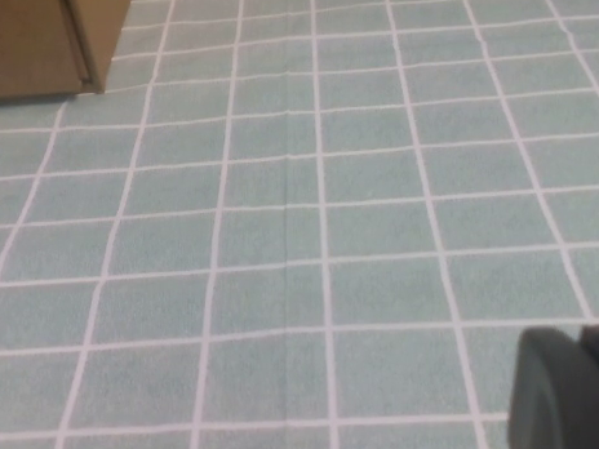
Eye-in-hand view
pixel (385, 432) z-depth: 26 centimetres.
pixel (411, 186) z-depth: 37 centimetres.
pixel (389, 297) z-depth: 31 centimetres.
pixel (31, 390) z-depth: 29 centimetres.
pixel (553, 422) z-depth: 9 centimetres.
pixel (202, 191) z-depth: 37 centimetres.
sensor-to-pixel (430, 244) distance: 33 centimetres.
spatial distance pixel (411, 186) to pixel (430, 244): 4 centimetres.
